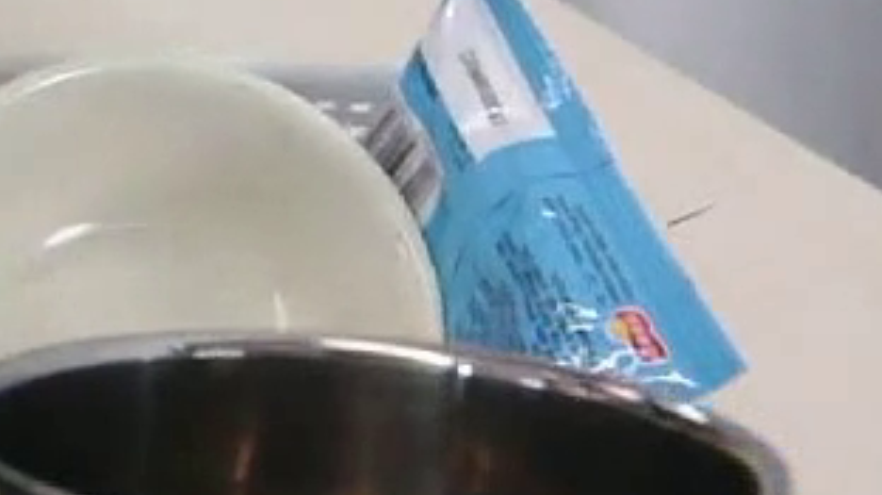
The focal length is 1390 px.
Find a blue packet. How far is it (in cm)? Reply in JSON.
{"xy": [561, 270], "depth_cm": 28.8}
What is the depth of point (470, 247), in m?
0.312
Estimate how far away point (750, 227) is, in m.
0.492
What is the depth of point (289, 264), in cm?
35.0
